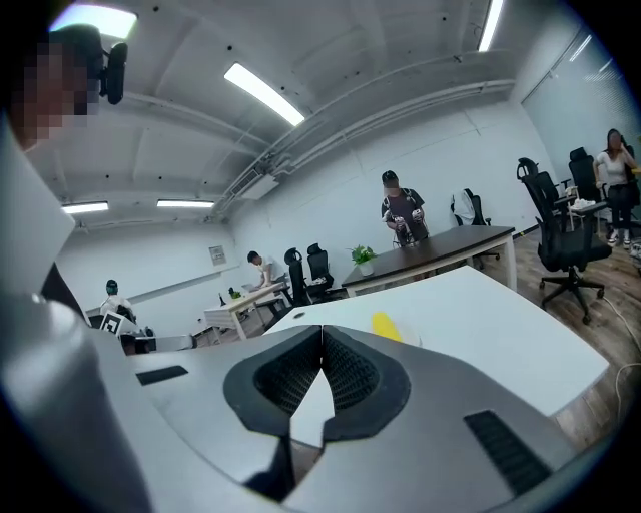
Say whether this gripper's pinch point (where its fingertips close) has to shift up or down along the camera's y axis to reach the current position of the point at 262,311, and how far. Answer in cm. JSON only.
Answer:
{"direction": "down", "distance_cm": 153.4}

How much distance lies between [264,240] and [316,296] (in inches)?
97.91

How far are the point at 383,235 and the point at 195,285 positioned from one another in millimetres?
5114

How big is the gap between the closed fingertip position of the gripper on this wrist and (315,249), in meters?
2.901

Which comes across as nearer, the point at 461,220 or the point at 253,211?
the point at 461,220

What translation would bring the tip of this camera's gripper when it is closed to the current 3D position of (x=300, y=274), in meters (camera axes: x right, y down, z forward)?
(-0.233, 0.202, 1.641)

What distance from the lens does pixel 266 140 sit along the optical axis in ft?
9.298

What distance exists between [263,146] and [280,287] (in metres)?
3.080

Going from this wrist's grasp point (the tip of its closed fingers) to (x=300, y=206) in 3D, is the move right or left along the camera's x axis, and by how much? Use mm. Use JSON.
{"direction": "left", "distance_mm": 493}

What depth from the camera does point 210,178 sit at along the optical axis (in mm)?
3104

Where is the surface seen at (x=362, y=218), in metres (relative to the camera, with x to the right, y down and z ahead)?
(0.819, -0.674, 2.971)

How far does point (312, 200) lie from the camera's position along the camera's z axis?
3416mm

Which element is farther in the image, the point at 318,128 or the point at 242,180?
the point at 242,180

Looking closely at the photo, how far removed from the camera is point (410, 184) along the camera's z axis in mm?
2432

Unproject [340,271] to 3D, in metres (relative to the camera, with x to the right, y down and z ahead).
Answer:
(0.416, 0.423, 3.377)

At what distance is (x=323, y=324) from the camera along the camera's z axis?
1.875 feet

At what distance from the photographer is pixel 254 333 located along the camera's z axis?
2615 mm

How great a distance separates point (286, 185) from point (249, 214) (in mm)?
1715

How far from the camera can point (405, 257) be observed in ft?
3.604

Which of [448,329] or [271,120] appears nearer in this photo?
[448,329]

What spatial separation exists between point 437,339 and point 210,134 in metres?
3.482

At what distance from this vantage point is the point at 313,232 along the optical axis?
3530mm

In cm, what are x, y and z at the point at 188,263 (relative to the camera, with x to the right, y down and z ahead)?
(-390.9, 31.8, 363.2)

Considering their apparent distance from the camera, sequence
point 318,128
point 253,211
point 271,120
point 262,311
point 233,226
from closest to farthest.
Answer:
1. point 271,120
2. point 318,128
3. point 262,311
4. point 253,211
5. point 233,226

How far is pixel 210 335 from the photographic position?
310.2cm

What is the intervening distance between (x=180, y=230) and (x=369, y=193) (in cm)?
528.1

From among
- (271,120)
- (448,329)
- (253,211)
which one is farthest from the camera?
(253,211)
